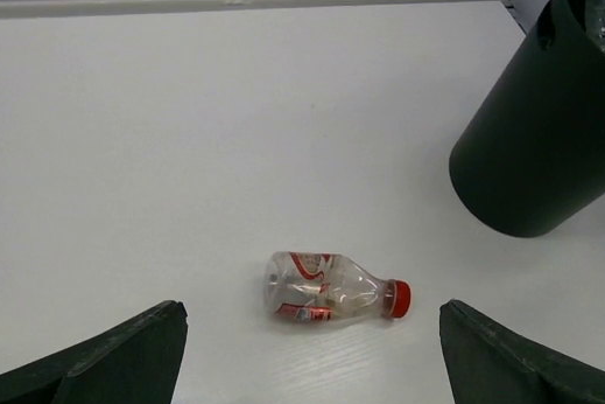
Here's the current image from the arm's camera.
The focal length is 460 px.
Tip to tip, the red-capped bottle seen at (309, 286) measures about 15 centimetres.
The camera's distance to the red-capped bottle seen at (309, 286) comes out to 44 centimetres.
The real width of the red-capped bottle seen at (309, 286) is roughly 6 centimetres.
The camera is separated from the black bin seen at (565, 125) by 44 centimetres.
